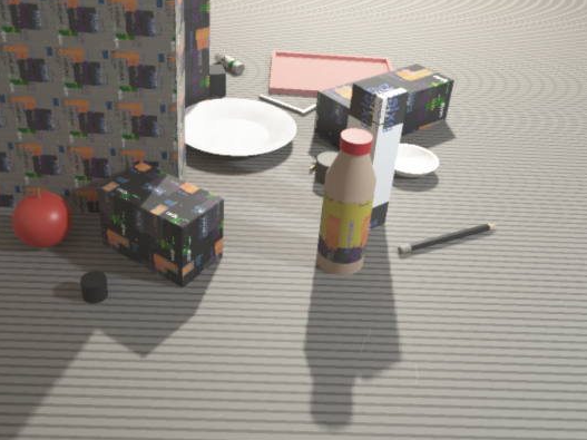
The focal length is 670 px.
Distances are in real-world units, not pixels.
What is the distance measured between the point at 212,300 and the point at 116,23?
11.12 inches

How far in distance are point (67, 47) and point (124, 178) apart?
14.2 centimetres

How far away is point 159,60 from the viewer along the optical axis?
2.127 feet

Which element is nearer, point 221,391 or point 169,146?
point 221,391

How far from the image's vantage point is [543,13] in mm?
1511

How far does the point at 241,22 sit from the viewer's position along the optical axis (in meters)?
1.326

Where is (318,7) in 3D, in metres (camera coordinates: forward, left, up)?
(1.444, -0.054, 0.467)

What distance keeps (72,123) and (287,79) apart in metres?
0.485

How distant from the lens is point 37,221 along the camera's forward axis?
66.1 cm

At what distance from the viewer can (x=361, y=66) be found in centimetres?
116.8

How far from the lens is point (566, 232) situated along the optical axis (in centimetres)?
79.5

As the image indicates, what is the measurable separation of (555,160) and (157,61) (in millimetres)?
578

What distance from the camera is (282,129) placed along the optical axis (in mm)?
928

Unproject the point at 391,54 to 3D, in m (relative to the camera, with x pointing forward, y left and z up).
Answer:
(1.237, -0.183, 0.309)

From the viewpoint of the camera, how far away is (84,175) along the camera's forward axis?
2.376ft
